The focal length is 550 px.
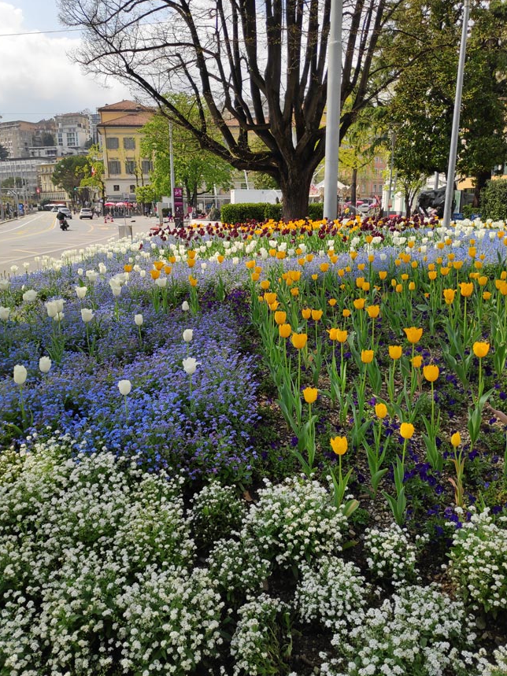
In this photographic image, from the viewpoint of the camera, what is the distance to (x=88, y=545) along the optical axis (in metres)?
2.60

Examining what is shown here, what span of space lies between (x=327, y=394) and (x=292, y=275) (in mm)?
1206

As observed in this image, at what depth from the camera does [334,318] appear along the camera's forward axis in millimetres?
4967

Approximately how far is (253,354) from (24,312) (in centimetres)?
279

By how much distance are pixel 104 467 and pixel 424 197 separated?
89.3ft

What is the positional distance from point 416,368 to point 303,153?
457 inches

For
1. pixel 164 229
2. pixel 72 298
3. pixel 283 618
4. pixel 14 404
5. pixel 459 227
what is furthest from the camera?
pixel 164 229

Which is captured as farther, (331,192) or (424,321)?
(331,192)

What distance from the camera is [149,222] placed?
158 feet

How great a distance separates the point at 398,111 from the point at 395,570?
86.6 ft

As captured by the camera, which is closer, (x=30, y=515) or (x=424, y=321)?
(x=30, y=515)

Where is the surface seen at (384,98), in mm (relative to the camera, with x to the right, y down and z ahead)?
(6935, -12660, 28902)

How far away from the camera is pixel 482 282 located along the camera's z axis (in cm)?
410

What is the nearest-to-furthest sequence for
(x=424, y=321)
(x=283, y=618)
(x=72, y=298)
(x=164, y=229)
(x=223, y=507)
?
1. (x=283, y=618)
2. (x=223, y=507)
3. (x=424, y=321)
4. (x=72, y=298)
5. (x=164, y=229)

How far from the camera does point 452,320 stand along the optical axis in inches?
178

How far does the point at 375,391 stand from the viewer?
370 centimetres

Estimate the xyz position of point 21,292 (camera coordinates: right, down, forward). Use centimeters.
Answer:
(-308, -61, 728)

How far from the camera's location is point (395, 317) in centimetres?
484

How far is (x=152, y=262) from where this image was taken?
8.12 metres

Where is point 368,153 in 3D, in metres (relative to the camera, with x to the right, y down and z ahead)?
(6.85, -11.06, 32.65)

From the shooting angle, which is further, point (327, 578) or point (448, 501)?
point (448, 501)

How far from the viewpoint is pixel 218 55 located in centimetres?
1372

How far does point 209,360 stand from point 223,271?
294cm
